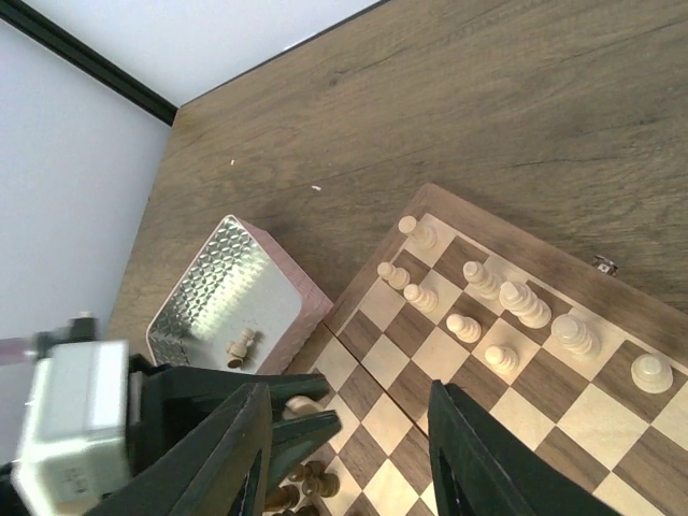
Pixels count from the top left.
Of the point at <148, 205> and the point at <162, 296>, the more remote from the camera is the point at <148, 205>.
The Euclidean distance from the point at <148, 205> to the point at <334, 361> measures 50.7 centimetres.
The direct distance between the point at <145, 182> and the point at <549, 389> works out to 75.3 centimetres.
The distance between the lens and the point at <299, 46> is 59.8 centimetres.
Taking depth into account, the point at <162, 296> and the point at <299, 46> are 40.0 centimetres apart.
Between the point at <145, 182> and the point at <549, 389>, the lens is nearest to the point at <549, 389>.
The camera's distance to the point at <291, 441> comes out to 19.3 centimetres.
